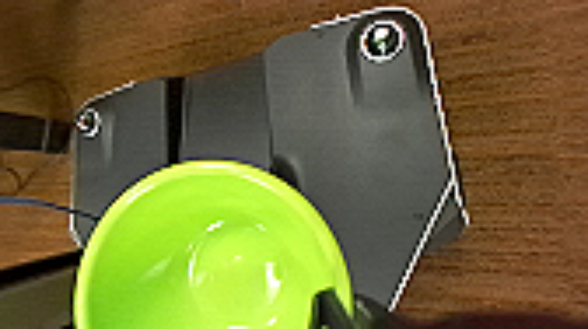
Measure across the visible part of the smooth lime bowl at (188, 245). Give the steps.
Real size ≈ 11.3 cm
Edges: (89, 245), (337, 245)
Size in the image = 337 − 89 = 248 px
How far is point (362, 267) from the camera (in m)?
0.389
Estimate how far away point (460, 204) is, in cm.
38.1
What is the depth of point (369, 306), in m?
0.110
